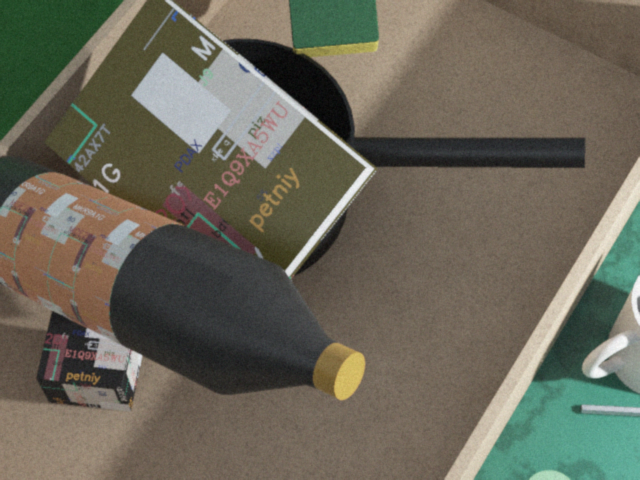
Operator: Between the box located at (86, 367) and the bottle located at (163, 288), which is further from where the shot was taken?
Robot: the box
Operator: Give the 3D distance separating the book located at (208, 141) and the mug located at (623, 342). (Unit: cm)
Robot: around 32.0 cm
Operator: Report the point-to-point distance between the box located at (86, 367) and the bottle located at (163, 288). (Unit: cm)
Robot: around 15.7 cm
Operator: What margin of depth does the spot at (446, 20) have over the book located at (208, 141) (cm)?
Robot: around 24.1 cm
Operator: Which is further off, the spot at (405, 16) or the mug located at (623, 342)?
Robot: the spot at (405, 16)
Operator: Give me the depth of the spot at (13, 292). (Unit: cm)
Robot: around 99.1 cm
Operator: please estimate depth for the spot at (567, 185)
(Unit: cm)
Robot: around 103.5 cm
